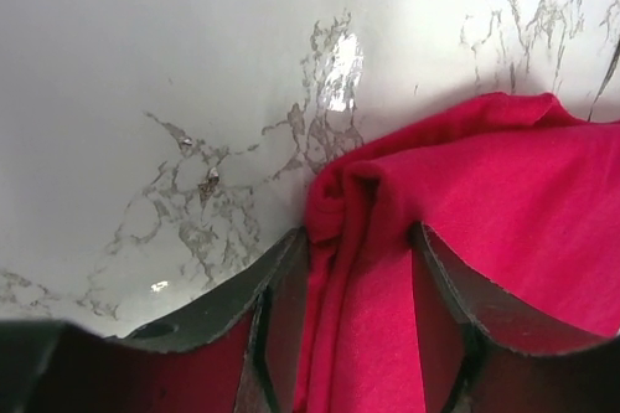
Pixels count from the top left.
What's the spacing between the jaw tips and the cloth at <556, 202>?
Roughly 3.7 inches

